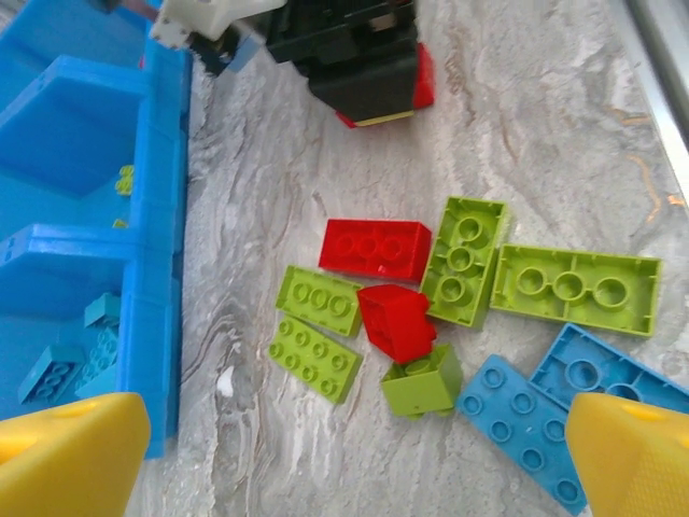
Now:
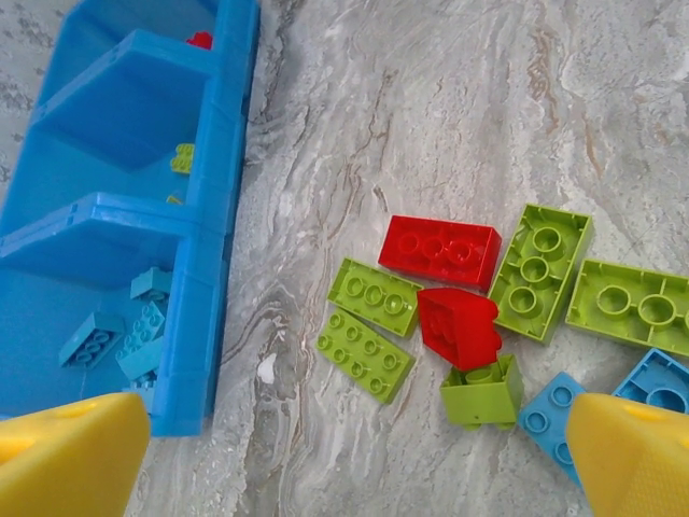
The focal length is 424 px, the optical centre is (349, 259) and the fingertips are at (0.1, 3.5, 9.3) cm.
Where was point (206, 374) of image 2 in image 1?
[164, 394]
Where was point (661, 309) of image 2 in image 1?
[576, 285]
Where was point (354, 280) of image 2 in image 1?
[299, 286]
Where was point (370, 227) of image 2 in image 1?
[312, 232]
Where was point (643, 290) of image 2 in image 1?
[560, 268]
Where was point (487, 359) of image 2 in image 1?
[423, 349]
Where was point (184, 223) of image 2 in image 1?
[128, 246]
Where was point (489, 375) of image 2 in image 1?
[426, 365]
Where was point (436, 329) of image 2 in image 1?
[376, 325]
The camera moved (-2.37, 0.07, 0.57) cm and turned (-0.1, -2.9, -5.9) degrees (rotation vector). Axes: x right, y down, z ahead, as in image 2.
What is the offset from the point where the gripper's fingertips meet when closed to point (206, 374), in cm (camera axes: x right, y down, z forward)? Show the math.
Same point in image 1: (164, 394)
Lens distortion: small
Corrected for the turn = (164, 394) rotated by (0.1, 2.9, 5.9) degrees = (177, 372)
Shift in x = 177 - 206 = -29 px
Pixels from centre = 177 - 349 = -172 px
Depth = (focal length * move right - pixels from centre * move ahead) / shift = (424 * (-2.37) - (-172) * 0.57) / (-29) = (-1004.88 - (-98.04)) / (-29) = -906.84 / (-29) = 31.3 cm
Right of the camera = (x - centre x) * depth / focal length = (206 - 349) * 31.3 / 424 = -10.6 cm
Down from the camera = (y - centre y) * depth / focal length = (374 - 259) * 31.3 / 424 = 8.5 cm
Offset = (right, down, depth) - fingertips = (-10.6, 8.5, 31.3) - (0.1, 3.5, 9.3) = (-10.7, 5.0, 22.0) cm
Is that point where the fingertips would close? no
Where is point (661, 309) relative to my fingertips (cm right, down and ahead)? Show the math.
Same point in image 1: (576, 285)
Lens distortion: small
Corrected for the turn = (576, 285) rotated by (0.1, 2.9, 5.9) degrees = (600, 310)
Shift in x = 600 - 661 = -61 px
Pixels from centre = 600 - 349 = 251 px
Depth = (focal length * move right - pixels from centre * move ahead) / shift = (424 * (-2.37) - 251 * 0.57) / (-61) = (-1004.88 - 143.07) / (-61) = -1147.95 / (-61) = 18.8 cm
Right of the camera ~ 14.1 cm
Down from the camera ~ 2.3 cm
Offset = (right, down, depth) - fingertips = (14.1, 2.3, 18.8) - (0.1, 3.5, 9.3) = (14.0, -1.2, 9.5) cm
Is that point where the fingertips would close? no
